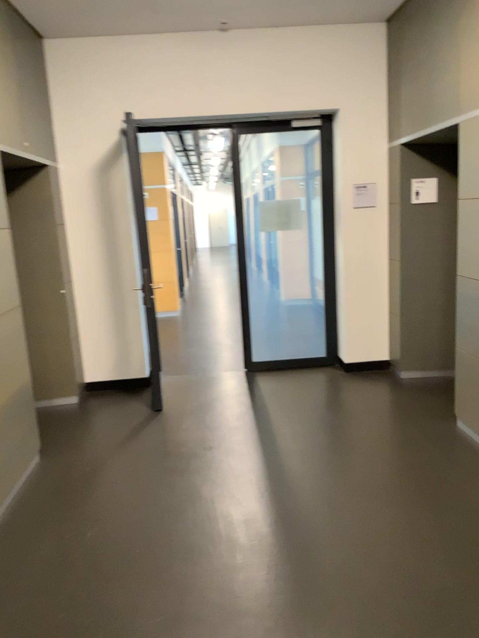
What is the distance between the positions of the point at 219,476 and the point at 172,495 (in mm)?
338

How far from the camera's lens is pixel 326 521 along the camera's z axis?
2.77m

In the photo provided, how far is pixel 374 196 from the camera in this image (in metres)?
4.97

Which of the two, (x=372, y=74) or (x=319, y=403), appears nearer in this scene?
(x=319, y=403)

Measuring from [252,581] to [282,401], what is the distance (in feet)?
7.30

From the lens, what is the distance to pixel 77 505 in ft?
10.0

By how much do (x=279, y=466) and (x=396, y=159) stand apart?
2.85 meters

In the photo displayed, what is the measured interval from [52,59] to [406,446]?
434cm

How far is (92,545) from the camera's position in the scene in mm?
2678

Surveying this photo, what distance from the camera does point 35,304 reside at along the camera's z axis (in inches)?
181

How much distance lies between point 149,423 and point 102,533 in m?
1.46

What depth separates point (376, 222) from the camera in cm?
498

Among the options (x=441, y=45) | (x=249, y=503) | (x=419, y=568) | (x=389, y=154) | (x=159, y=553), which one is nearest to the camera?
(x=419, y=568)

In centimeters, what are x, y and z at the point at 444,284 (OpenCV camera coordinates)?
(182, -25, 473)

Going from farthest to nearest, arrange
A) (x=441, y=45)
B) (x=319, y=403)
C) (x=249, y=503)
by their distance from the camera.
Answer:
1. (x=319, y=403)
2. (x=441, y=45)
3. (x=249, y=503)

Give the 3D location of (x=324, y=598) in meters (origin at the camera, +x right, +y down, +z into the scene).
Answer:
(0.36, 1.20, 2.23)

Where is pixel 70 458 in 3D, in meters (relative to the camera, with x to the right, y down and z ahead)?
(-1.15, 1.00, 3.66)

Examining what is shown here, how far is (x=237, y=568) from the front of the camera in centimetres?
245

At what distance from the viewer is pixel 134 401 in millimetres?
4738

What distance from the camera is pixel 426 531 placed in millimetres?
2629

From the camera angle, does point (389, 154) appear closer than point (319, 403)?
No

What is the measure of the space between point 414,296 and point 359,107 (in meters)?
1.83

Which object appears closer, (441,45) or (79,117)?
(441,45)
